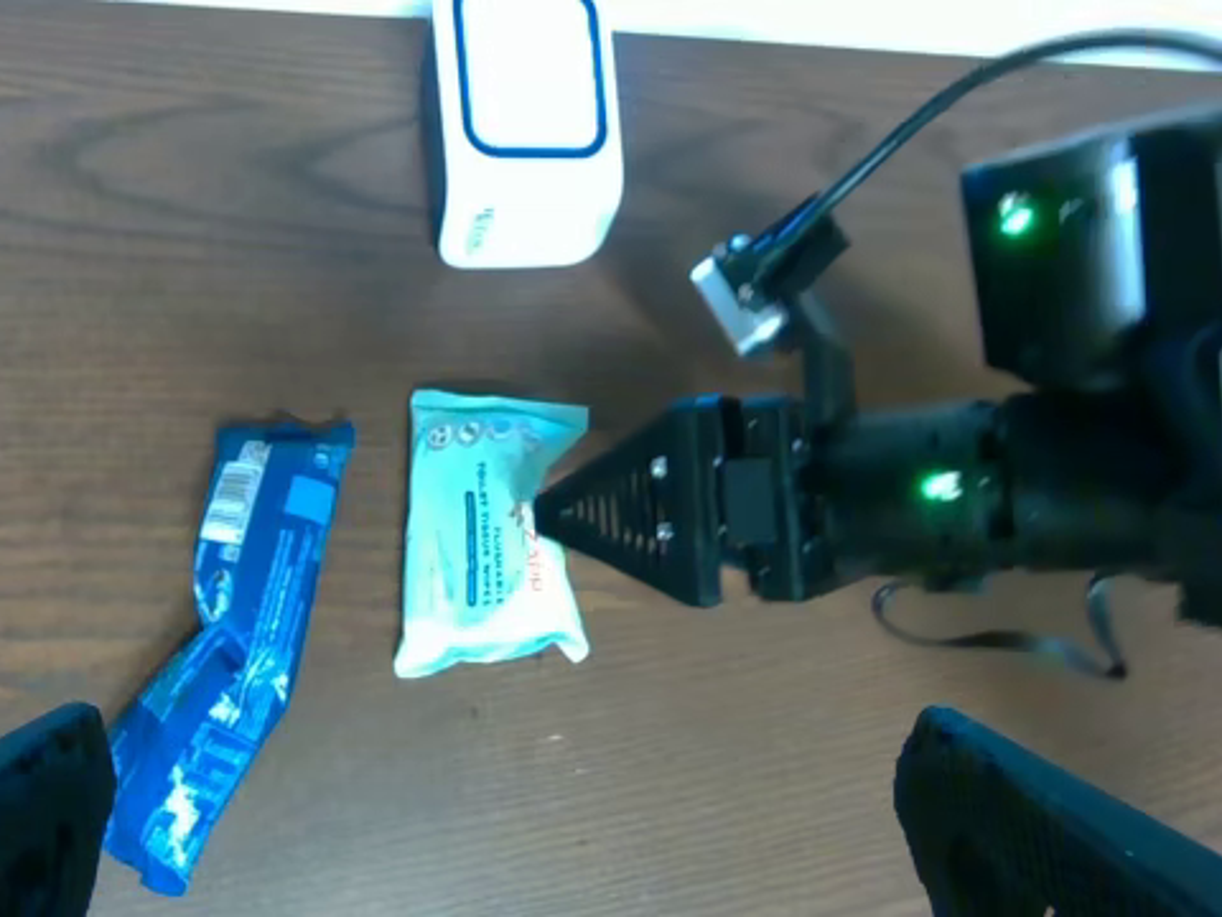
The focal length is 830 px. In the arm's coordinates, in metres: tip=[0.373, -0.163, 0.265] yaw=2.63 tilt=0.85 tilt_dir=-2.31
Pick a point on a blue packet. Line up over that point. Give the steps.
Blue packet: pixel (192, 734)
Spot straight below the gripper: (327, 769)
Gap right in the picture ≈ -0.052 m
Gap up in the picture ≈ 0.011 m
Picture right, in the arm's axes = (cos(yaw), sin(yaw)) = (cos(2.63), sin(2.63)) = (-0.872, 0.490)
Picture up, in the arm's axes = (-sin(yaw), cos(yaw)) = (-0.490, -0.872)
Move = gap right × picture right + gap up × picture up = -0.052 × (-0.872, 0.490) + 0.011 × (-0.490, -0.872) = (0.040, -0.035) m
New position = tip + move = (0.373, -0.163) + (0.040, -0.035) = (0.413, -0.198) m
Distance to move = √(0.040² + (-0.035)²) = 0.053 m
Already lined up (within 0.02 m)? 0.053 ≥ 0.02, so no
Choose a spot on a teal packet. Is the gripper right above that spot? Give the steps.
Teal packet: pixel (490, 610)
Spot straight below the gripper: (327, 769)
Gap right in the picture ≈ 0.057 m
Gap up in the picture ≈ 0.063 m
Picture right, in the arm's axes = (cos(yaw), sin(yaw)) = (cos(2.63), sin(2.63)) = (-0.872, 0.490)
Picture up, in the arm's axes = (-sin(yaw), cos(yaw)) = (-0.490, -0.872)
Move = gap right × picture right + gap up × picture up = 0.057 × (-0.872, 0.490) + 0.063 × (-0.490, -0.872) = (-0.081, -0.027) m
New position = tip + move = (0.373, -0.163) + (-0.081, -0.027) = (0.292, -0.190) m
Distance to move = √((-0.081)² + (-0.027)²) = 0.085 m
Lined up (within 0.02 m)? 0.085 ≥ 0.02, so no
